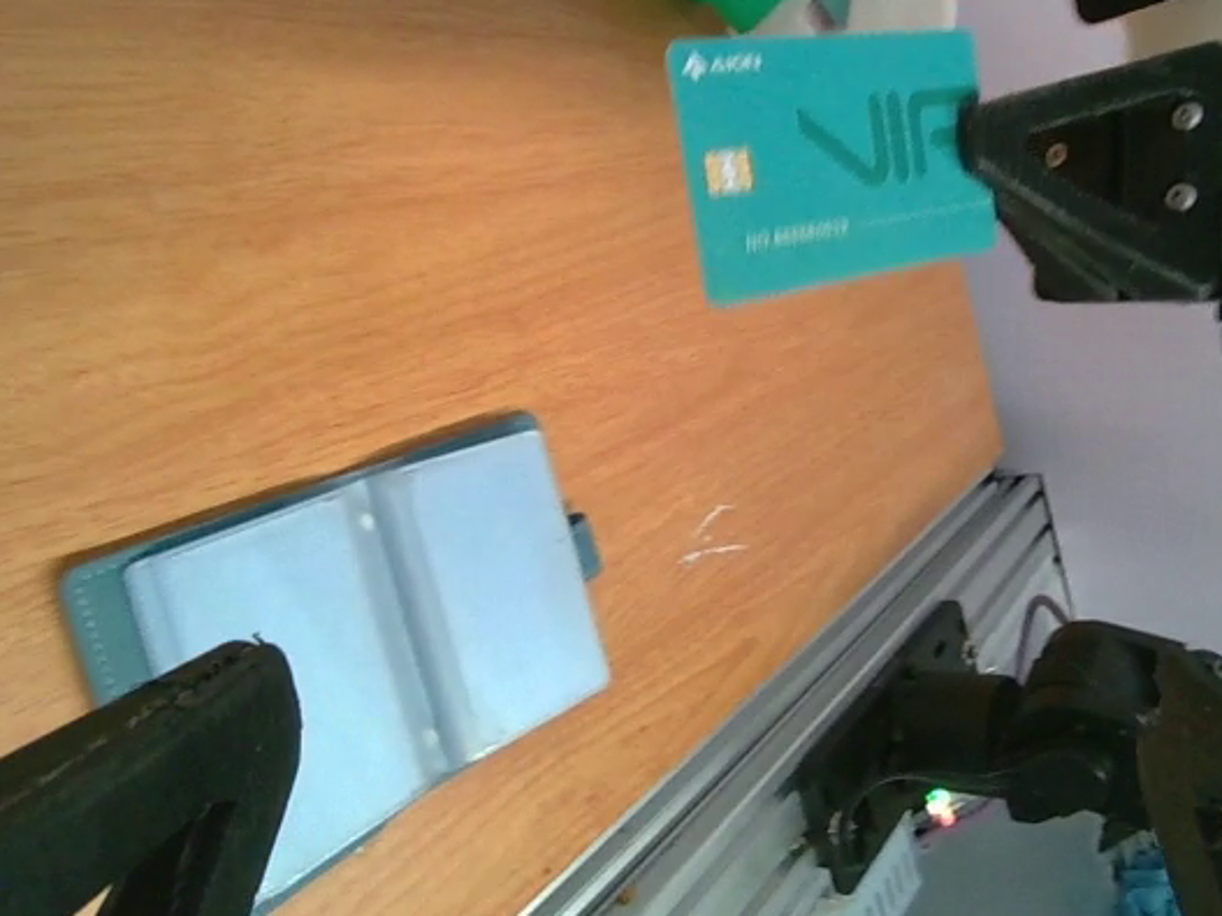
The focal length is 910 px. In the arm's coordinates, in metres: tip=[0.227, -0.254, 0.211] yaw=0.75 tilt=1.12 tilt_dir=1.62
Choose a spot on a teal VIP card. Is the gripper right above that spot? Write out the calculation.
Teal VIP card: at (824, 172)
Spot straight below the gripper: (38, 665)
Error right in the image ≈ 0.072 m
Error up in the image ≈ 0.105 m
Image right, in the arm's axes = (cos(yaw), sin(yaw)) = (cos(0.75), sin(0.75)) = (0.732, 0.682)
Image up, in the arm's axes = (-sin(yaw), cos(yaw)) = (-0.682, 0.732)
Move = error right × image right + error up × image up = 0.072 × (0.732, 0.682) + 0.105 × (-0.682, 0.732) = (-0.019, 0.126) m
New position = tip + move = (0.227, -0.254) + (-0.019, 0.126) = (0.208, -0.128) m
Distance to move = √((-0.019)² + 0.126²) = 0.127 m
Lined up (within 0.02 m)? 0.127 ≥ 0.02, so no
